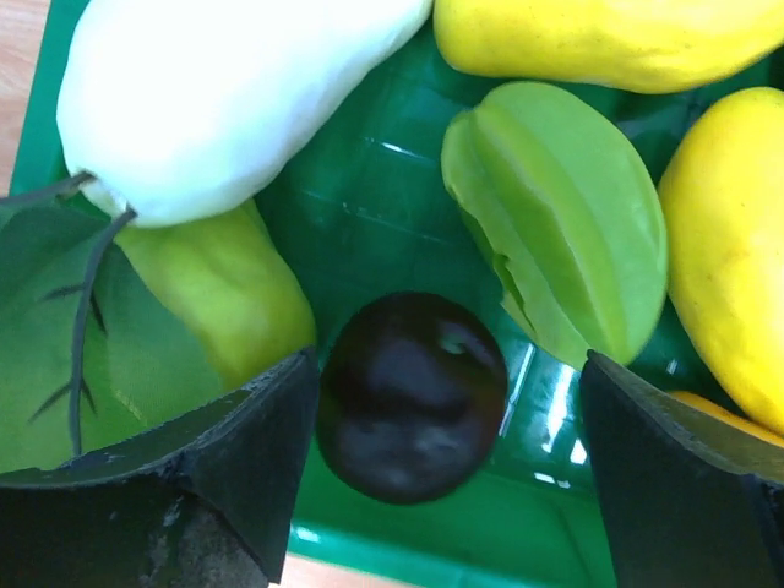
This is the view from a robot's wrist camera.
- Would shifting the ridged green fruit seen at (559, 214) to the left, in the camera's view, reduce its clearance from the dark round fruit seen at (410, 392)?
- yes
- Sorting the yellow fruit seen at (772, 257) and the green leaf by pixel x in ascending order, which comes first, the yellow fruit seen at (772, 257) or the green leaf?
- the green leaf
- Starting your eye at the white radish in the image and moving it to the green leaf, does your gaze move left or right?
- left
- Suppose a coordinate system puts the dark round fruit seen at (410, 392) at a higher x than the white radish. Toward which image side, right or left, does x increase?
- right
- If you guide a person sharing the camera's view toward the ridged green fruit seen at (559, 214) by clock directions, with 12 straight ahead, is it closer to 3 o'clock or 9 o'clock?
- 3 o'clock
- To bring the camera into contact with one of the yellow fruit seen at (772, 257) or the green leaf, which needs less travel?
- the green leaf
